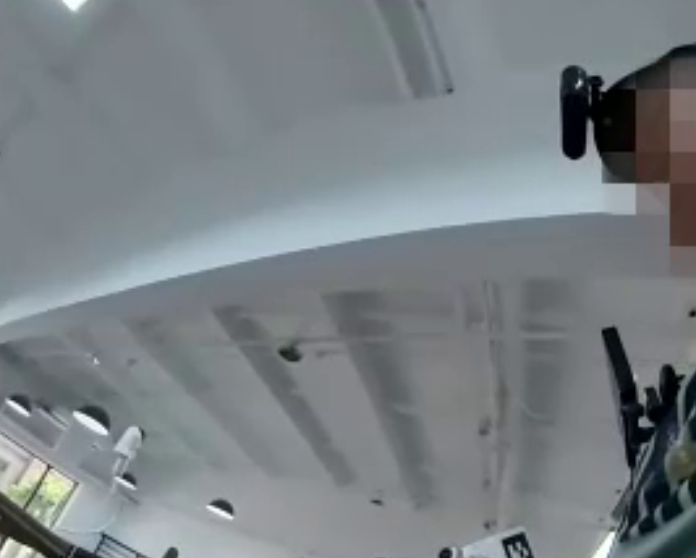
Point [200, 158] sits two hundred ninety-seven centimetres from the camera.
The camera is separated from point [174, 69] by two hundred fifty-three centimetres.
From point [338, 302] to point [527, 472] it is two hundred ninety-eight centimetres.
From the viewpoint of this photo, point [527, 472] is four hundred twenty-three centimetres away.
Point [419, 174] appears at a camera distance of one hundred fifty-six centimetres.
